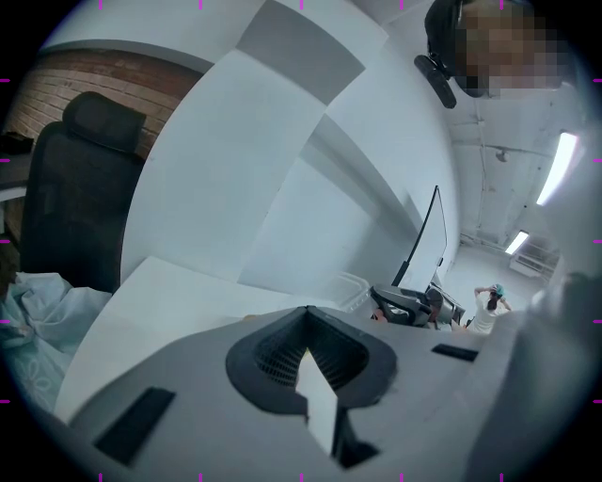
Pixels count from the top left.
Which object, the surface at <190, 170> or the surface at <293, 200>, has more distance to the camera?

surface at <293, 200>

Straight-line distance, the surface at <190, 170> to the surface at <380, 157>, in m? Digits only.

0.800

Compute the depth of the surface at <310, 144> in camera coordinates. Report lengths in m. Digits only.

0.602

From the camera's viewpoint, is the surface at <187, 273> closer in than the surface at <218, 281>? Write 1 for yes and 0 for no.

1

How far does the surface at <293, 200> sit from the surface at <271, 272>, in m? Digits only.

0.376

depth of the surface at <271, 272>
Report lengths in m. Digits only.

0.705

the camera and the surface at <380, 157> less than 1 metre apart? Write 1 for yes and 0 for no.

1

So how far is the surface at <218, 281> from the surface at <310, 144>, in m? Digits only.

0.692

